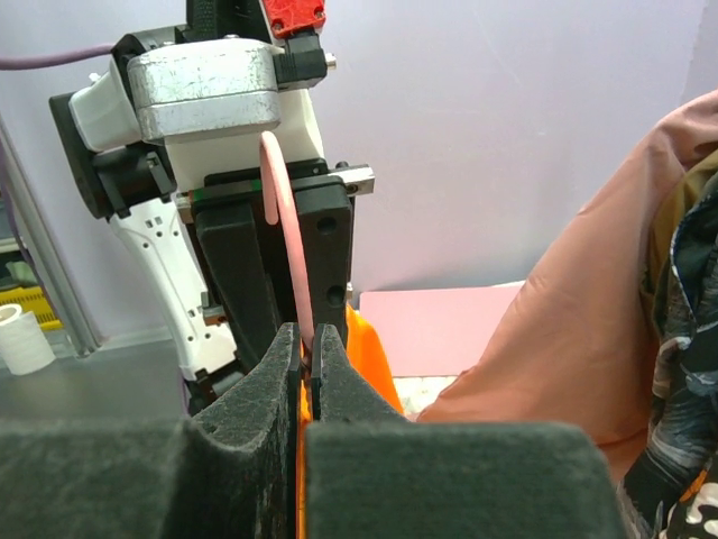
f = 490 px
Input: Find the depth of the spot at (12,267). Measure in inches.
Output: 79.9 inches
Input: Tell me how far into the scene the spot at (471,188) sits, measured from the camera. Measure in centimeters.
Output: 83.2 centimeters
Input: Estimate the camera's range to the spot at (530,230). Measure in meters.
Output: 0.900 meters
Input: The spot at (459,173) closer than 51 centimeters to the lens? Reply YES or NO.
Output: NO
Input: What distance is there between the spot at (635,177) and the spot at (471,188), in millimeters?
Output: 463 millimeters
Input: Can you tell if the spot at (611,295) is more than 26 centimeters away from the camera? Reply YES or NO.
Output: YES
